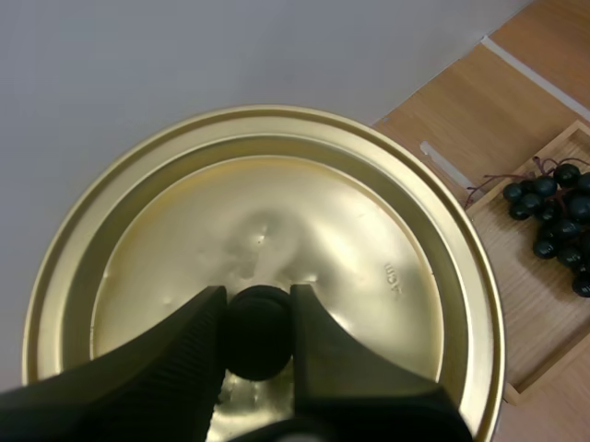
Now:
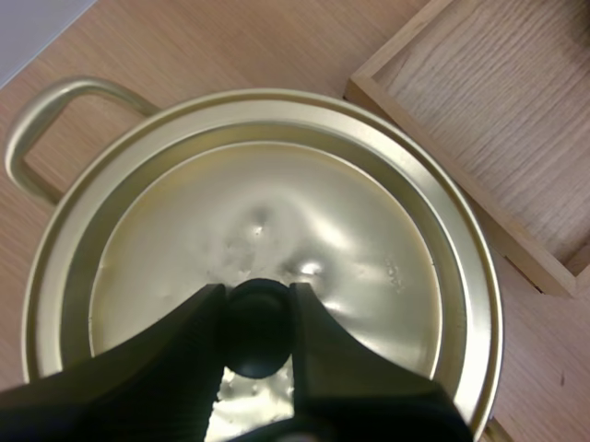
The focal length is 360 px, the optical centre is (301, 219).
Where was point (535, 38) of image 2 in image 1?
[504, 254]
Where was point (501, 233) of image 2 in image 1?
hidden
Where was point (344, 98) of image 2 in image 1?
hidden
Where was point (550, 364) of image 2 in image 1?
out of view
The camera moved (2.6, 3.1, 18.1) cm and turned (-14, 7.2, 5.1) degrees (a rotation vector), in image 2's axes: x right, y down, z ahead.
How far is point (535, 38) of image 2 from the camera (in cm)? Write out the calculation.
Match in image 1: (504, 254)
Lens distortion: small
Without the rotation = (504, 254) rotated by (14, -7.2, -5.1) degrees = (448, 151)
Disparity in y = 151 - 38 = 113 px
Pixels from centre = 151 - 219 = -68 px
Depth = (focal length * move down - pixels from centre * move ahead) / disparity = (360 * 3.1 - (-68) * 18.1) / 113 = (1116 - (-1230.8)) / 113 = 2346.8 / 113 = 20.8 cm
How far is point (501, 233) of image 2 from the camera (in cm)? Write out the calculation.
Match in image 1: hidden, so can't triangulate
Estimated depth: about 18.6 cm
